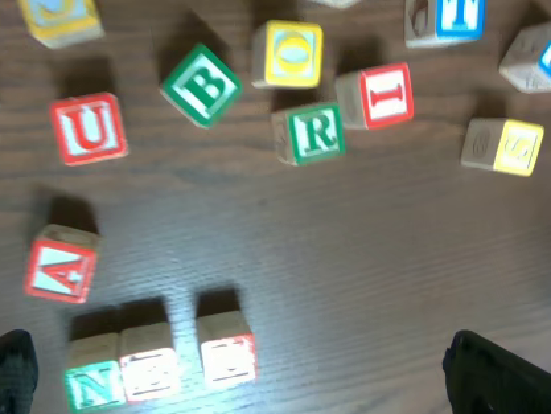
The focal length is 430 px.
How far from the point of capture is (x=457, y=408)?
3.61 inches

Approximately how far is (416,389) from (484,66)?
0.764 ft

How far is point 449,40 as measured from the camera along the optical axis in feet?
0.827

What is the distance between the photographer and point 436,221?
11.96 inches

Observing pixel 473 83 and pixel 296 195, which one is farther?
pixel 473 83

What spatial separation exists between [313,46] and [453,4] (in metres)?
0.084

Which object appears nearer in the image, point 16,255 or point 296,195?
point 16,255

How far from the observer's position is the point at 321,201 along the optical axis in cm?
27.4

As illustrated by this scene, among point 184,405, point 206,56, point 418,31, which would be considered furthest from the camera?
point 184,405

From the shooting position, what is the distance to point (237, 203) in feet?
0.845

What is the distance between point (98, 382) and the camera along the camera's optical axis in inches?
8.81

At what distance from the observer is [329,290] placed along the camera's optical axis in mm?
290

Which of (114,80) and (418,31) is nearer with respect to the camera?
(114,80)

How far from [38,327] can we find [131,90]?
0.478 ft

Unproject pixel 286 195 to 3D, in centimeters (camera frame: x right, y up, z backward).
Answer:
(0.6, 0.7, -26.6)

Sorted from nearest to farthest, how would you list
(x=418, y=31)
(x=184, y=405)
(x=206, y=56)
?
(x=206, y=56) < (x=418, y=31) < (x=184, y=405)

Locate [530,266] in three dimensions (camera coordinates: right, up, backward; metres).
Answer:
(0.190, -0.045, -0.338)

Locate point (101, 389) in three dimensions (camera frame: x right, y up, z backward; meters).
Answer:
(-0.095, -0.099, -0.225)

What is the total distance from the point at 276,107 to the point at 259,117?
1.2 cm

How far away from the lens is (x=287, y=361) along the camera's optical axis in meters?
0.292

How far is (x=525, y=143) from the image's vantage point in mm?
274

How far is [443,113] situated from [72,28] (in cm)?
22.5

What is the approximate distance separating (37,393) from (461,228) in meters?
0.296
